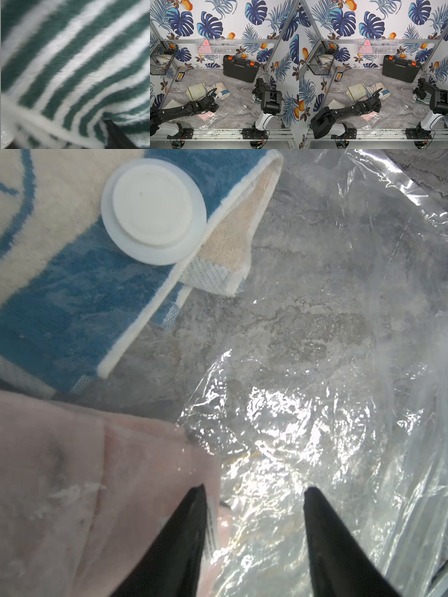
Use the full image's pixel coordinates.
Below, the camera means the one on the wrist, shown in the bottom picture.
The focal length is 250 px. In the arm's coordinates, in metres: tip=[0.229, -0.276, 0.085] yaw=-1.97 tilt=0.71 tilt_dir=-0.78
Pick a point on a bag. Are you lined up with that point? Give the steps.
Bag: pixel (329, 401)
Going straight down, the gripper lands at: (223, 465)
Gap right in the picture ≈ 0.082 m
Gap up in the picture ≈ 0.040 m
Picture right, in the arm's axes = (cos(yaw), sin(yaw)) = (cos(-1.97), sin(-1.97)) = (-0.389, -0.921)
Picture up, in the arm's axes = (-sin(yaw), cos(yaw)) = (0.921, -0.389)
Move = gap right × picture right + gap up × picture up = 0.082 × (-0.389, -0.921) + 0.040 × (0.921, -0.389) = (0.005, -0.091) m
Goal = tip + move = (0.229, -0.276) + (0.005, -0.091) = (0.234, -0.367) m
Distance to move = √(0.005² + (-0.091)²) = 0.091 m
Lined up (within 0.02 m)? 0.091 ≥ 0.02, so no
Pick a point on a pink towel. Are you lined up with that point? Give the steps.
Pink towel: pixel (18, 459)
Going straight down, the gripper lands at: (223, 465)
Gap right in the picture ≈ -0.096 m
Gap up in the picture ≈ 0.014 m
Picture right, in the arm's axes = (cos(yaw), sin(yaw)) = (cos(-1.97), sin(-1.97)) = (-0.389, -0.921)
Picture up, in the arm's axes = (-sin(yaw), cos(yaw)) = (0.921, -0.389)
Move = gap right × picture right + gap up × picture up = -0.096 × (-0.389, -0.921) + 0.014 × (0.921, -0.389) = (0.050, 0.083) m
Goal = tip + move = (0.229, -0.276) + (0.050, 0.083) = (0.279, -0.193) m
Distance to move = √(0.050² + 0.083²) = 0.097 m
Lined up (within 0.02 m)? 0.097 ≥ 0.02, so no
